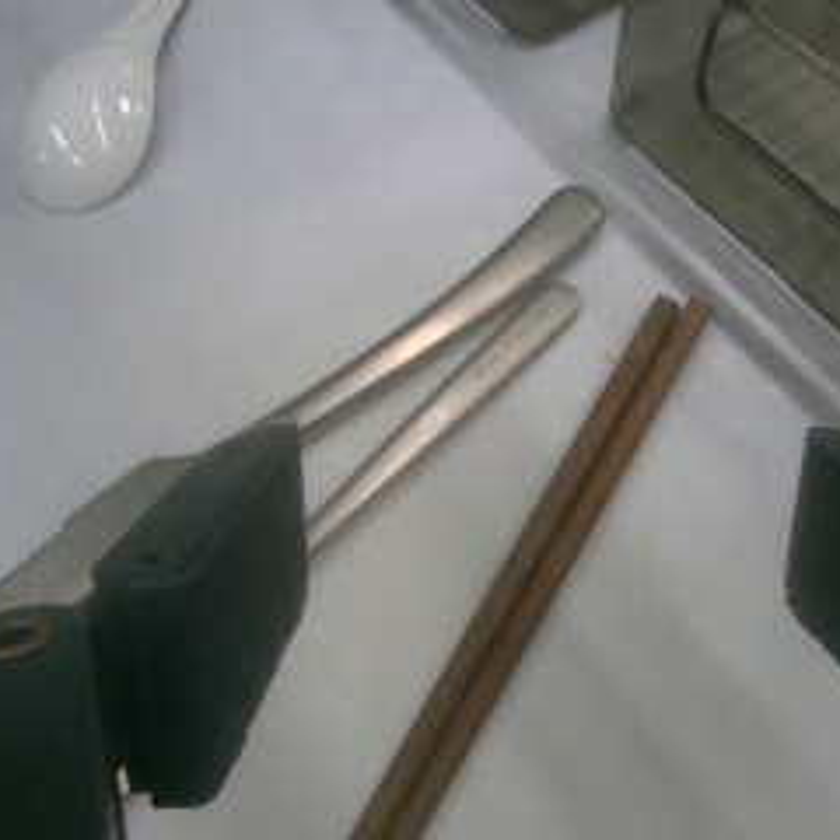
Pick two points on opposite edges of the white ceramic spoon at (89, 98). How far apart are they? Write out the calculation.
Actual size ≈ 3.4 cm
Edges: (41, 86), (153, 114)
Size in pixels = √((153 - 41)² + (114 - 86)²) = 115 px
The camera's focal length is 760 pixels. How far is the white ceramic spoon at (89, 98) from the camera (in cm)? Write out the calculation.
Distance = focal length · actual size / size in pixels = 760 · 3.4 / 115 = 22.5 cm
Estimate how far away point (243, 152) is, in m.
0.23
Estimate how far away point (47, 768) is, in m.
0.05
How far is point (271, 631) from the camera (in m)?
0.09
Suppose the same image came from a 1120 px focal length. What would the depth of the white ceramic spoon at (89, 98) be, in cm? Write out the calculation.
Distance = focal length · actual size / size in pixels = 1120 · 3.4 / 115 = 33.1 cm
